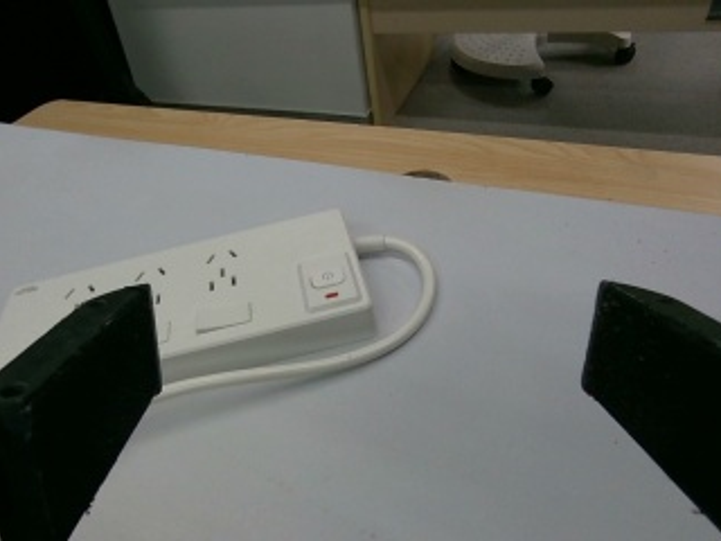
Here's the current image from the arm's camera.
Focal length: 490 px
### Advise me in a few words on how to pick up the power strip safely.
Grip its body, not the cord.

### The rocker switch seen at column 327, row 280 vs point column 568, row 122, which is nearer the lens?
rocker switch seen at column 327, row 280

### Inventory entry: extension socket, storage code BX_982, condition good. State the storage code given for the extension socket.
The storage code is BX_982.

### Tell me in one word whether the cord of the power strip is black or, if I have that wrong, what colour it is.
White

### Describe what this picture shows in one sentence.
A white power strip with a curved cord lies on a pale tabletop between two dark gripper fingers, with office furniture in the background.

